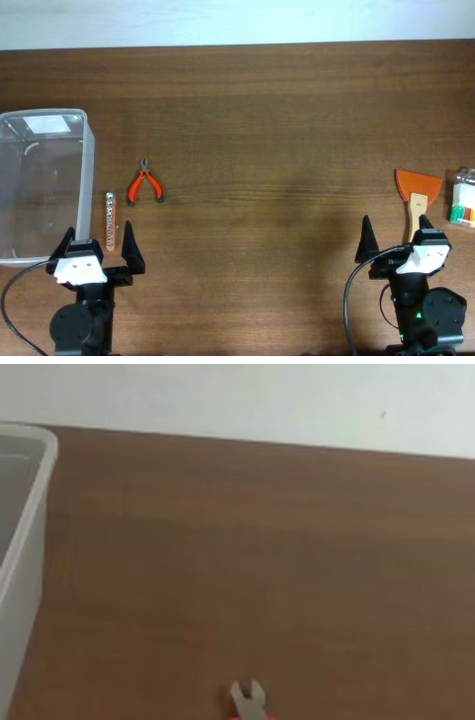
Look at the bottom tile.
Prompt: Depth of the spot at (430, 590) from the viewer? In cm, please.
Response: 45.7 centimeters, roughly.

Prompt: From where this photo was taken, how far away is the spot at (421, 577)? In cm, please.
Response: 46.8 centimeters or so.

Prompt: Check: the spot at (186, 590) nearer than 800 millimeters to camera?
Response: yes

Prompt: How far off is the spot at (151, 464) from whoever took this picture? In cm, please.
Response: It's roughly 57.1 centimeters from the lens.

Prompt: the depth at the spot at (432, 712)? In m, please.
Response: That's 0.362 meters.

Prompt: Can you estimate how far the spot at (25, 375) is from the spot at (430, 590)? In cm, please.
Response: Estimated: 37.1 centimeters.

